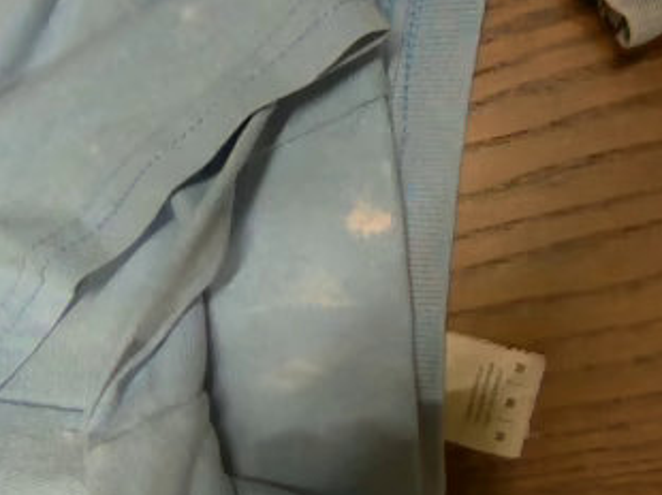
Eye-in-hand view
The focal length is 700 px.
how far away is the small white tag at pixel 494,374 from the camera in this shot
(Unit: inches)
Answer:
6.7in
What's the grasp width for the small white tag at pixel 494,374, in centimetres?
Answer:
2.1cm
